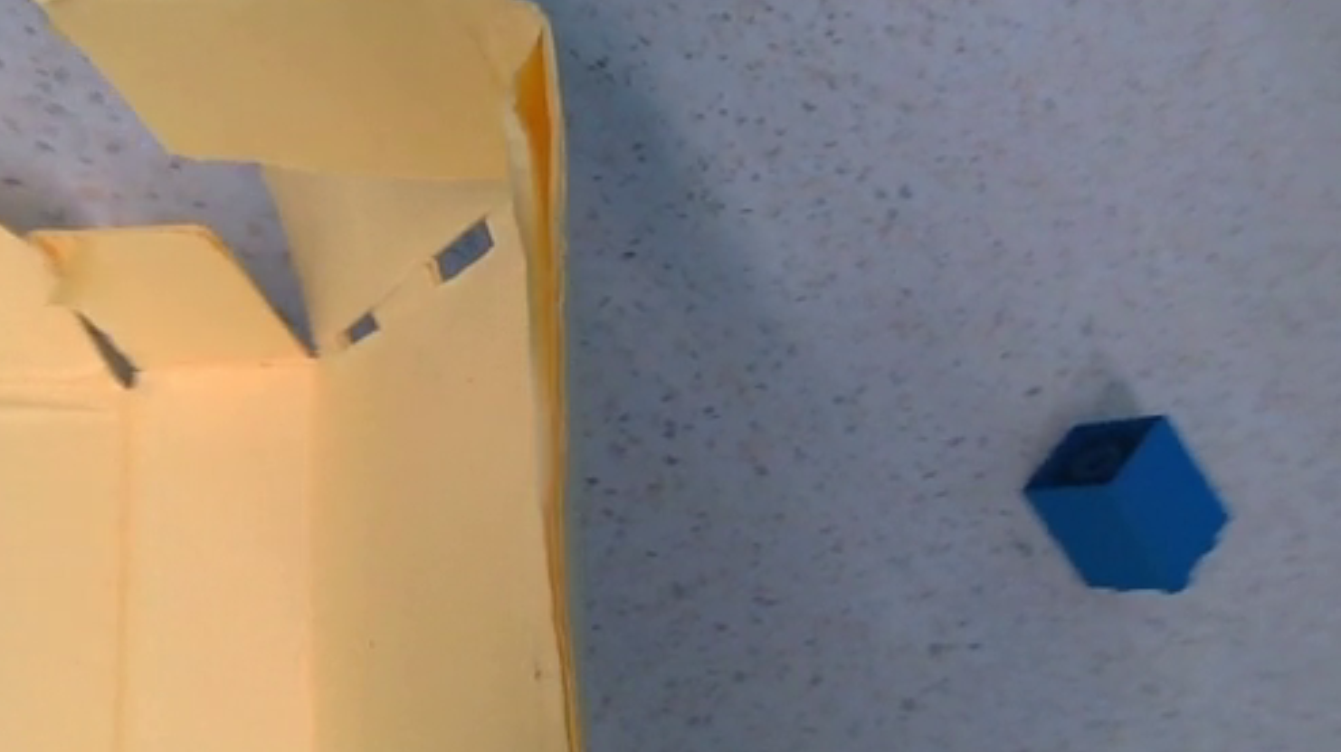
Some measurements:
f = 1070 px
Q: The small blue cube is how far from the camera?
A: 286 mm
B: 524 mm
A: A
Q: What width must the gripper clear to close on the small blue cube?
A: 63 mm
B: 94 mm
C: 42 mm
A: C
